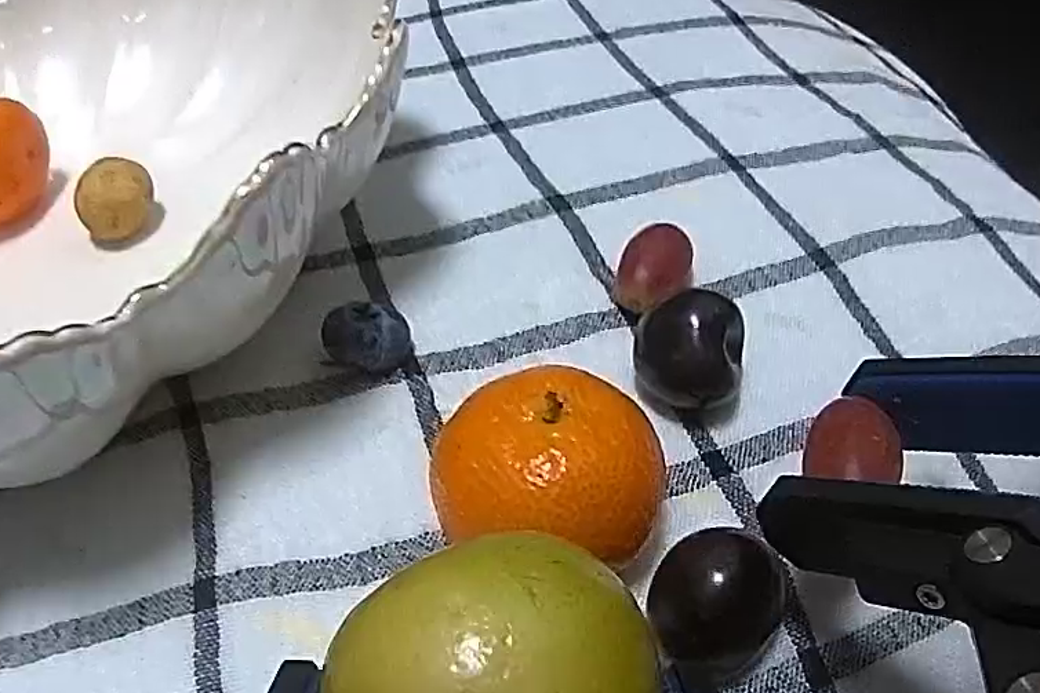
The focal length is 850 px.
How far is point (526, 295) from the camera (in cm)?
22.5
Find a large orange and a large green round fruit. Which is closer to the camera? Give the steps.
Large orange: pixel (557, 452), depth ≈ 15.1 cm
Large green round fruit: pixel (497, 682), depth ≈ 9.8 cm
Depths: 9.8 < 15.1
Answer: large green round fruit
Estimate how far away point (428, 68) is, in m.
0.310
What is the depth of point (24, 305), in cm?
22.6
